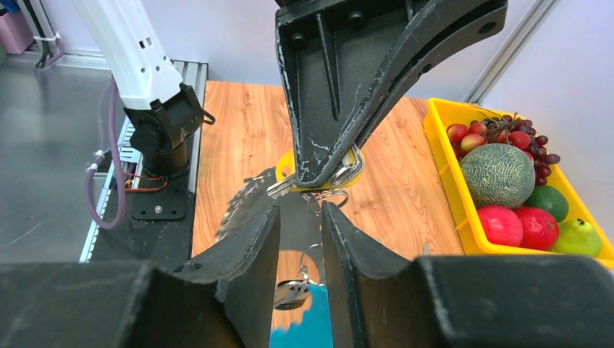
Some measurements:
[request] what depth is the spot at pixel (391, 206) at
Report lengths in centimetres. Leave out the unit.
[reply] 54.6
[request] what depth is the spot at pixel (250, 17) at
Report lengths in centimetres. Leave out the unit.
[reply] 63.9
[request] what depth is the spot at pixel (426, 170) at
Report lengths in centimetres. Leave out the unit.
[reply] 62.7
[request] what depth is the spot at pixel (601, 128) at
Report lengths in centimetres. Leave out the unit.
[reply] 58.6
